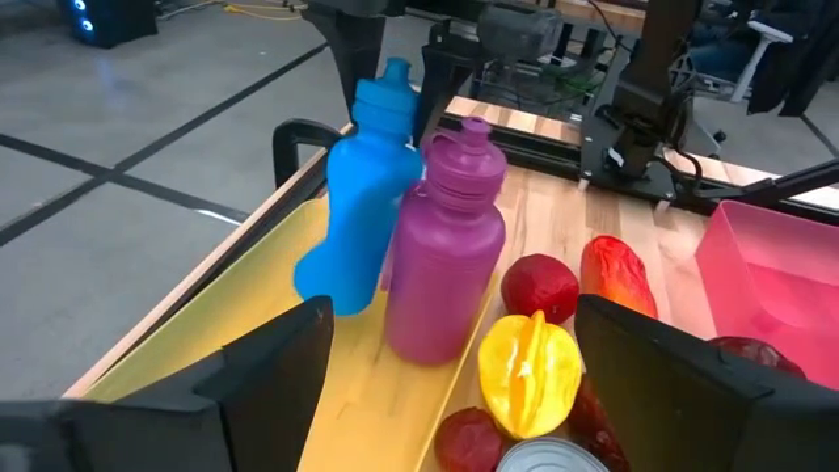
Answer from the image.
Measured from the camera, the purple bottle at [450, 234] is 0.27 m away.
Measured from the camera, the pink tray at [767, 253] is 0.50 m away.
Measured from the camera, the red fruit at [467, 439] is 0.27 m away.
Measured from the camera, the yellow tray at [386, 393] is 0.32 m away.
Measured from the camera, the blue bottle at [374, 165] is 0.27 m away.
The estimated width of the purple bottle at [450, 234] is 0.07 m.
